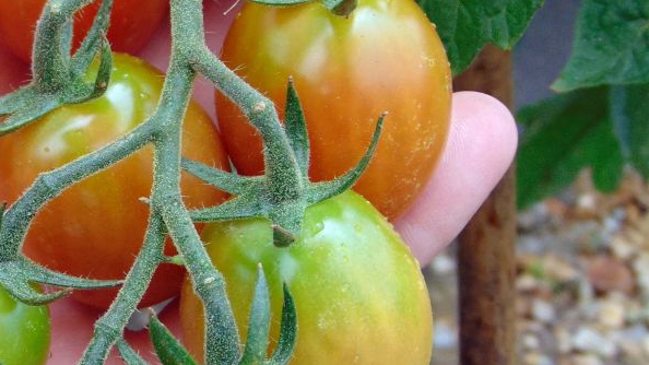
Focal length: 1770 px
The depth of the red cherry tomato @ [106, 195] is 10.0 in.
